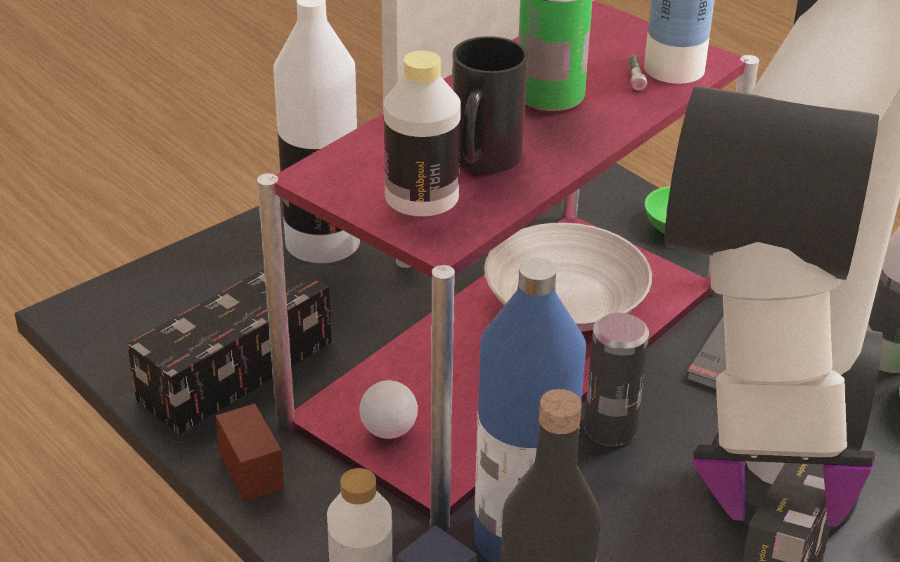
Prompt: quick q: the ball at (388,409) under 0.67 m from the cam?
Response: no

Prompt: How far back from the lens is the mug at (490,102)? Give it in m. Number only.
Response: 1.27

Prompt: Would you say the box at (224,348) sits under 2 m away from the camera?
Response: yes

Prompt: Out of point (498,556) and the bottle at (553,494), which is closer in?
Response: bottle at (553,494)

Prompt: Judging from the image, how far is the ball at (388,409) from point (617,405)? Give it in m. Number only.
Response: 0.22

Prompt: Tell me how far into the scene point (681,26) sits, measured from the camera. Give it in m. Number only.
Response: 1.41

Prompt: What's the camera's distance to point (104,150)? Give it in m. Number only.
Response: 3.14

